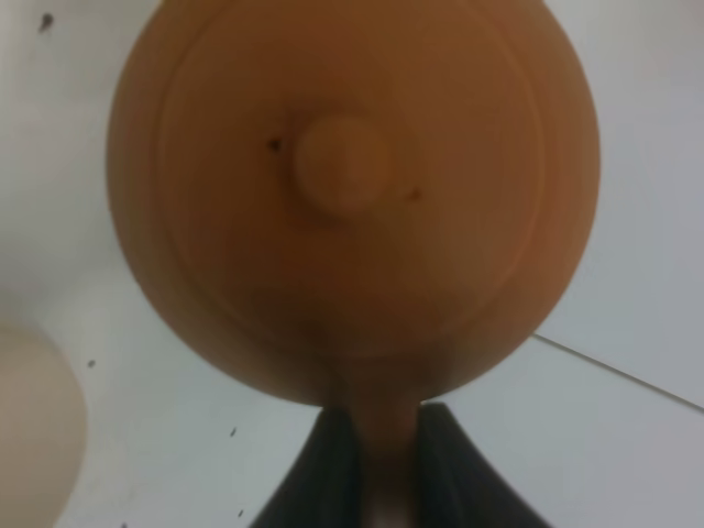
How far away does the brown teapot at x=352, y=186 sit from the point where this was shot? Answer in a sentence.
The range from the camera to the brown teapot at x=352, y=186 is 5.5 in.

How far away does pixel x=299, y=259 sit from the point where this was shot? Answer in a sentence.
The range from the camera to pixel x=299, y=259 is 5.5 in.

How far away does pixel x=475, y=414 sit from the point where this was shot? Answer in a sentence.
The range from the camera to pixel x=475, y=414 is 19.8 in.

